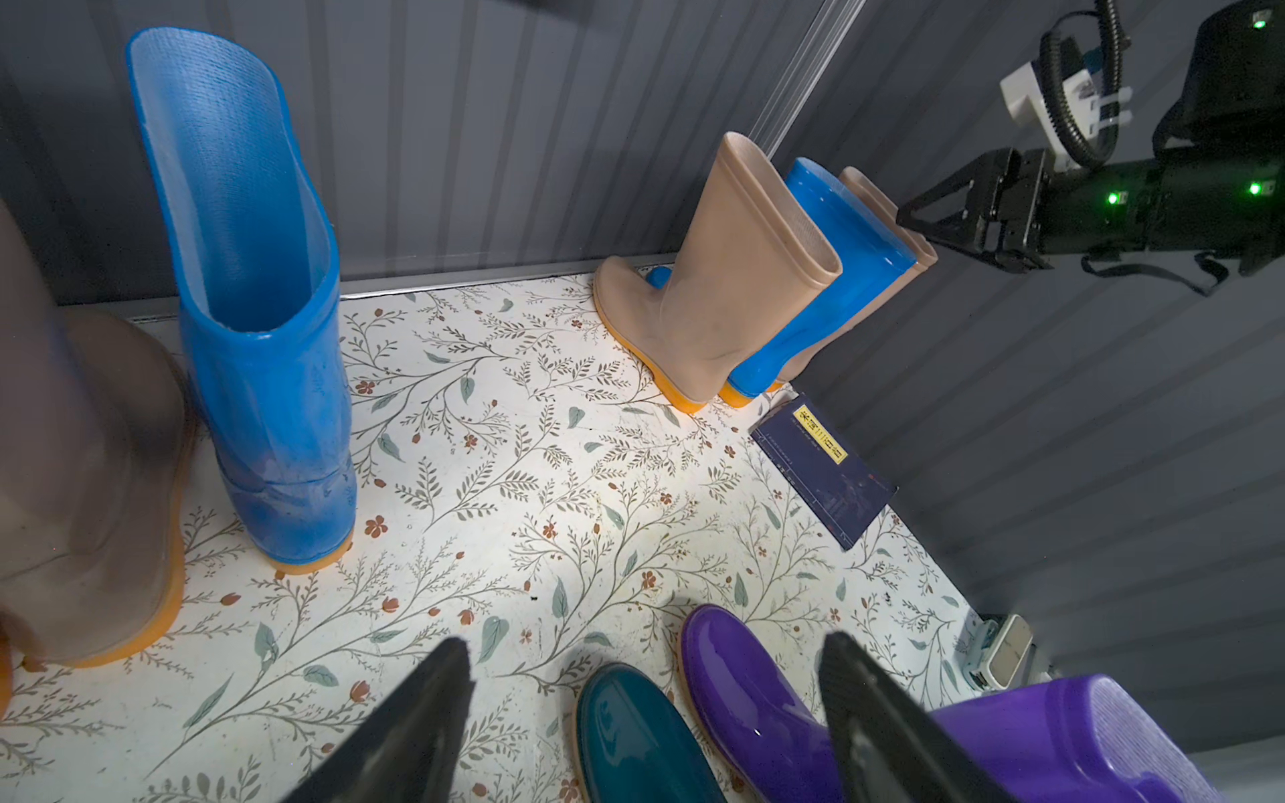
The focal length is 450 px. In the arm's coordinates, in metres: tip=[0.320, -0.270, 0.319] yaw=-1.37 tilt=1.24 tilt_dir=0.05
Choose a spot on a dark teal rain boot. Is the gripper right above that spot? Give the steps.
Dark teal rain boot: pixel (640, 754)
Where the gripper would land: (458, 779)
Error right in the image ≈ 0.113 m
Error up in the image ≈ 0.013 m
Image right, in the arm's axes = (cos(yaw), sin(yaw)) = (cos(-1.37), sin(-1.37)) = (0.199, -0.980)
Image up, in the arm's axes = (-sin(yaw), cos(yaw)) = (0.980, 0.199)
Move = error right × image right + error up × image up = 0.113 × (0.199, -0.980) + 0.013 × (0.980, 0.199) = (0.035, -0.108) m
New position = tip + move = (0.320, -0.270) + (0.035, -0.108) = (0.355, -0.378) m
Length of the move = √(0.035² + (-0.108)²) = 0.114 m
Lined up (within 0.02 m)? 0.114 ≥ 0.02, so no
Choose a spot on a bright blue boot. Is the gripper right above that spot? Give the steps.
Bright blue boot: pixel (292, 419)
Where the gripper would land: (458, 779)
Error right in the image ≈ -0.112 m
Error up in the image ≈ 0.087 m
Image right, in the arm's axes = (cos(yaw), sin(yaw)) = (cos(-1.37), sin(-1.37)) = (0.199, -0.980)
Image up, in the arm's axes = (-sin(yaw), cos(yaw)) = (0.980, 0.199)
Move = error right × image right + error up × image up = -0.112 × (0.199, -0.980) + 0.087 × (0.980, 0.199) = (0.063, 0.127) m
New position = tip + move = (0.320, -0.270) + (0.063, 0.127) = (0.383, -0.143) m
Length of the move = √(0.063² + 0.127²) = 0.142 m
Lined up (within 0.02 m)? 0.142 ≥ 0.02, so no
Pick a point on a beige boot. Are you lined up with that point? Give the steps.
Beige boot: pixel (756, 263)
Where the gripper would land: (458, 779)
Error right in the image ≈ 0.158 m
Error up in the image ≈ 0.360 m
Image right, in the arm's axes = (cos(yaw), sin(yaw)) = (cos(-1.37), sin(-1.37)) = (0.199, -0.980)
Image up, in the arm's axes = (-sin(yaw), cos(yaw)) = (0.980, 0.199)
Move = error right × image right + error up × image up = 0.158 × (0.199, -0.980) + 0.360 × (0.980, 0.199) = (0.384, -0.083) m
New position = tip + move = (0.320, -0.270) + (0.384, -0.083) = (0.704, -0.353) m
Length of the move = √(0.384² + (-0.083)²) = 0.393 m
Lined up (within 0.02 m)? 0.393 ≥ 0.02, so no
